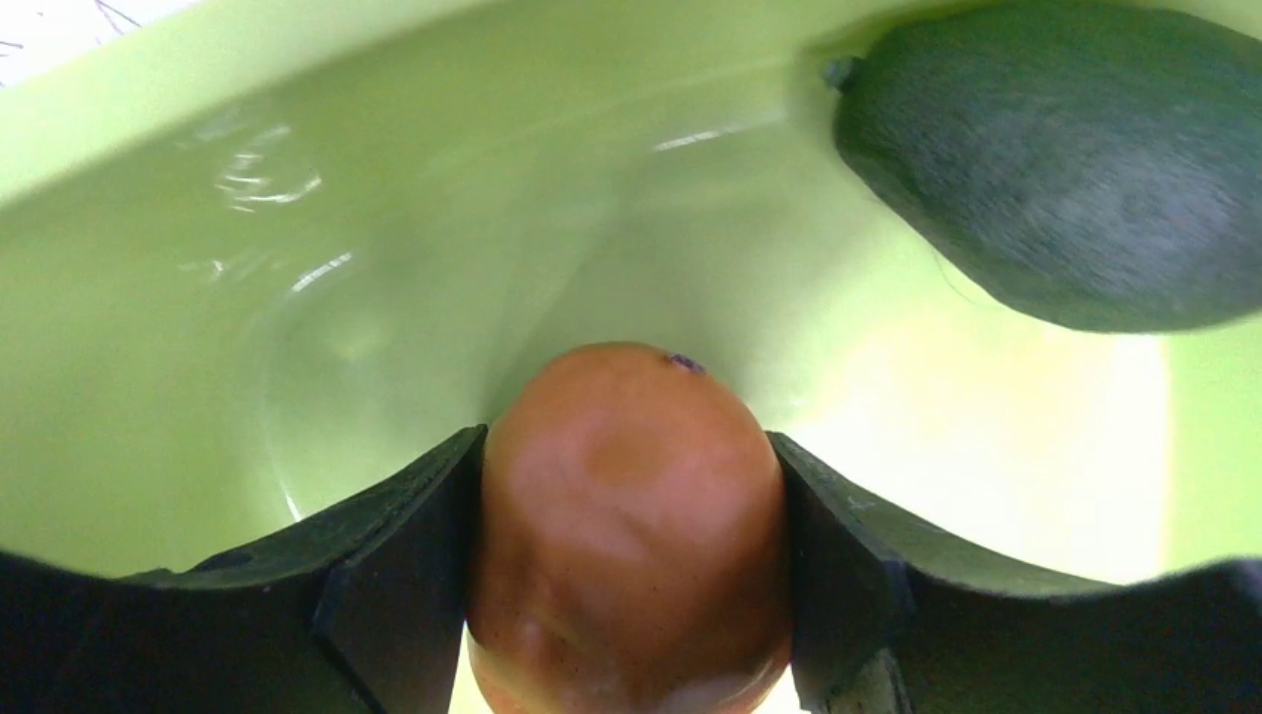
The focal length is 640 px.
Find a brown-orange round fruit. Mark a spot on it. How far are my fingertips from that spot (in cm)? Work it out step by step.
Where the fingertips would meet: pixel (624, 444), depth ≈ 14.9 cm
Brown-orange round fruit: pixel (633, 613), depth ≈ 10.3 cm
Forward = object depth - fingertip depth = 10.3 - 14.9 = -4.6 cm
Right of the fingertips ≈ 0.2 cm
Down from the fingertips ≈ 2.2 cm
Straight-line distance = sqrt(forward^2 + right^2 + down^2) = sqrt((-4.6)^2 + 0.2^2 + 2.2^2) = 5.1 cm
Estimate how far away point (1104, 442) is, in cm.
18.2
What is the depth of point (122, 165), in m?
0.063
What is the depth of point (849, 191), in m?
0.149
